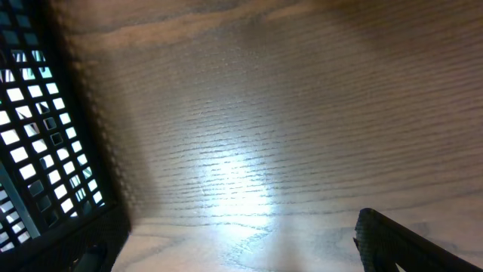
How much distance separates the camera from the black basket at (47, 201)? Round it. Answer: About 7 in from the camera.
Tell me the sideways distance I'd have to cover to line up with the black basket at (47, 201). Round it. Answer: Something like 5 in left.
